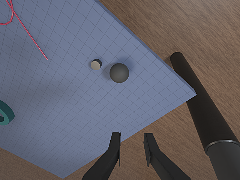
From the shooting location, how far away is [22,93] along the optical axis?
41.1cm

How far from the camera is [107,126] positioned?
42.8cm

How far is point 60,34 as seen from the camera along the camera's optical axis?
0.951ft

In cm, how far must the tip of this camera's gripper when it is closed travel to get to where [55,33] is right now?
28.3

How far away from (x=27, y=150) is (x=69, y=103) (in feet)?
1.372

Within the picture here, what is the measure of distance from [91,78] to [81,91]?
0.053m

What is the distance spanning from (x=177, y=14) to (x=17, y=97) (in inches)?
36.48

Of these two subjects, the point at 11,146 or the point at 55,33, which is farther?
the point at 11,146

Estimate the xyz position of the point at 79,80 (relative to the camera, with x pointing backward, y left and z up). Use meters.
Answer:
(-0.347, 0.104, 0.026)

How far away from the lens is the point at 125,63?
0.988 ft

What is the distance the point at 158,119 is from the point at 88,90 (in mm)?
1111

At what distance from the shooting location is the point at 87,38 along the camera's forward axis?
0.932 feet

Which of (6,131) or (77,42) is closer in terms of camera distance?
(77,42)

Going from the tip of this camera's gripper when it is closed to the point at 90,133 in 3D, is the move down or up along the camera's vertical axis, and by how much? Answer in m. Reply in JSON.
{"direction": "down", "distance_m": 0.109}

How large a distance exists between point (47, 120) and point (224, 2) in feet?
3.538

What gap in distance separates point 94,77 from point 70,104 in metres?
0.132

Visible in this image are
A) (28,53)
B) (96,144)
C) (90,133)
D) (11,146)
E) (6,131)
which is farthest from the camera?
(11,146)

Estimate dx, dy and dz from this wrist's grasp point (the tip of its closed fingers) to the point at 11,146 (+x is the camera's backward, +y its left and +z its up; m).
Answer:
(-0.501, 0.506, -0.216)

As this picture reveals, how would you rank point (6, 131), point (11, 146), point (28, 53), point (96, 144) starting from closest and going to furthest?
point (28, 53), point (96, 144), point (6, 131), point (11, 146)

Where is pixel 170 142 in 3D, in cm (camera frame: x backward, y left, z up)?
(-148.1, -55.5, -57.5)

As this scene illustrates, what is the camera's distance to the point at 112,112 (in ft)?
1.282

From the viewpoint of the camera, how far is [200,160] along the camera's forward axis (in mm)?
1564

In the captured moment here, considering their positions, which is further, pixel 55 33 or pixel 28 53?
pixel 28 53

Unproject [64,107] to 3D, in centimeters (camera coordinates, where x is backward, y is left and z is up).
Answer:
(-41.3, 17.1, -5.4)

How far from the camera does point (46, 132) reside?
505 millimetres

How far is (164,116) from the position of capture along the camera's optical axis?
1296 millimetres
